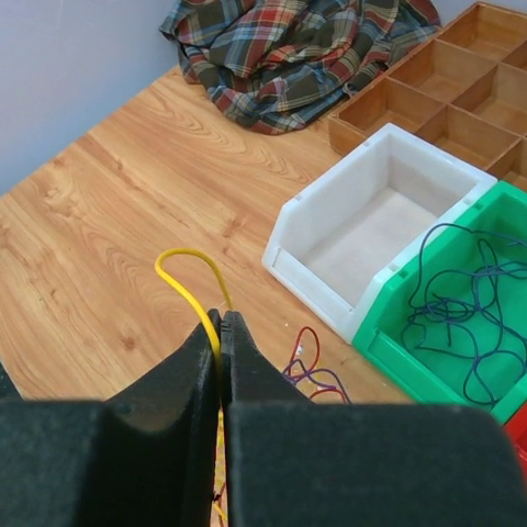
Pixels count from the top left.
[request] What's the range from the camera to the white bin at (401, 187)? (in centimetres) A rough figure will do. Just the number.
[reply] 50
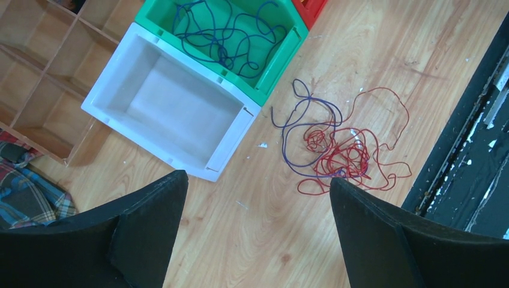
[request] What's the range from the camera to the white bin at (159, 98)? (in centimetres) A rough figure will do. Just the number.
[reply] 38
